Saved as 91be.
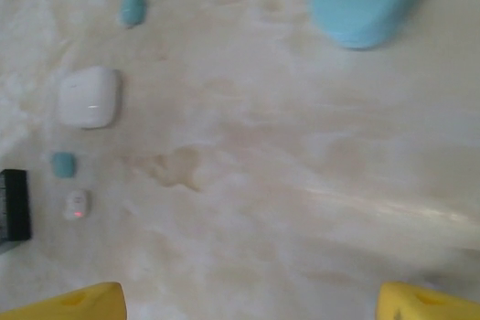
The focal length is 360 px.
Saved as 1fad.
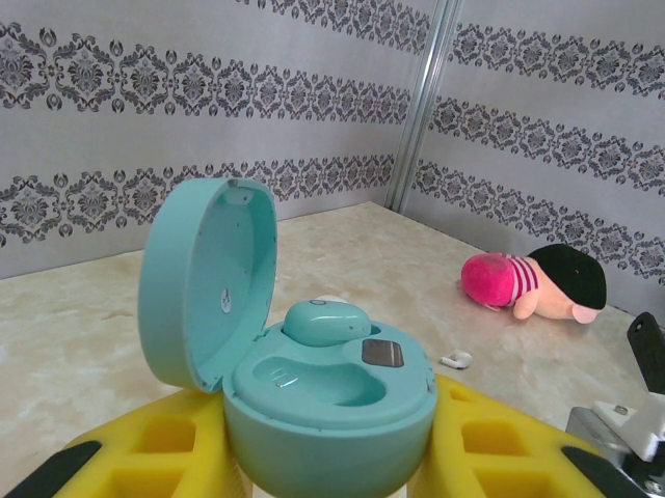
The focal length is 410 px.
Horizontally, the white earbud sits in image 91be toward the left.
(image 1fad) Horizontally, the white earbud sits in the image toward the right.
